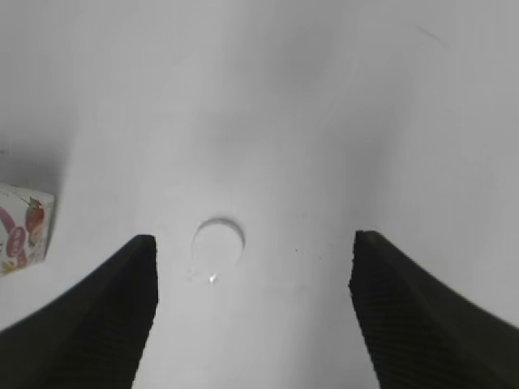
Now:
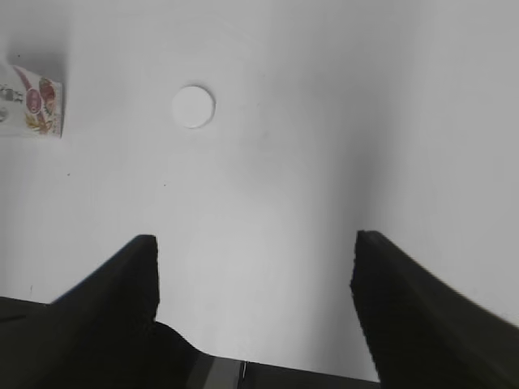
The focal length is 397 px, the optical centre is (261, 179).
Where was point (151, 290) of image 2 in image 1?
on the gripper
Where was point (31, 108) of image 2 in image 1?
[11, 252]
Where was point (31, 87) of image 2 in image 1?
[14, 226]
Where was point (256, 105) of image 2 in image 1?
[296, 251]
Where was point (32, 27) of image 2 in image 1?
[20, 118]
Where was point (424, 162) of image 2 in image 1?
hidden
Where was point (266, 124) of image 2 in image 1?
[305, 274]
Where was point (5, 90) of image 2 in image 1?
out of view
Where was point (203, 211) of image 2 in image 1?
[215, 368]
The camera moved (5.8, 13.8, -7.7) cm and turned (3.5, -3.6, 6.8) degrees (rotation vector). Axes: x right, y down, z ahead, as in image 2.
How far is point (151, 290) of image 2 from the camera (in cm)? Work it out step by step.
Same point in image 1: it moves with the camera, so can't triangulate
Estimated depth ≈ 11.2 cm
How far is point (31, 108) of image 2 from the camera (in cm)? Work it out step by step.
Same point in image 1: (11, 252)
Lens distortion: small
Without the rotation = (11, 252) rotated by (-3.5, 3.6, -6.8) degrees = (53, 301)
Parallax in y = 301 − 108 = 193 px
Pixels from centre = 301 − 179 = 122 px
Depth = (focal length × move down − pixels from centre × move ahead) ÷ parallax = (397 × 13.8 − 122 × (-7.7)) ÷ 193 = (5478.6 − (-939.4)) ÷ 193 = 6418 ÷ 193 = 33.3 cm
